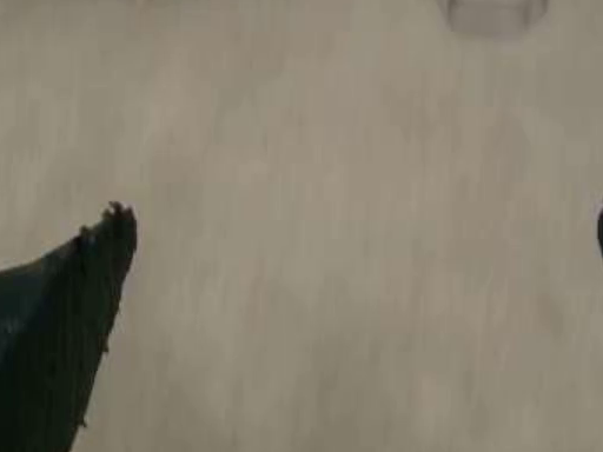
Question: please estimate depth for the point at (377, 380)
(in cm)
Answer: 67.8 cm.

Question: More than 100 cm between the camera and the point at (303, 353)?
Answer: No.

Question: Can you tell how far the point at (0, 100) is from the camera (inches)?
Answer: 44.2 in.

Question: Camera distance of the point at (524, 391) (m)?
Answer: 0.661 m.

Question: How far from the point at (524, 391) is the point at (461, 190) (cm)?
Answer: 31.2 cm.

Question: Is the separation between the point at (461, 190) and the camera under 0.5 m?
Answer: No.

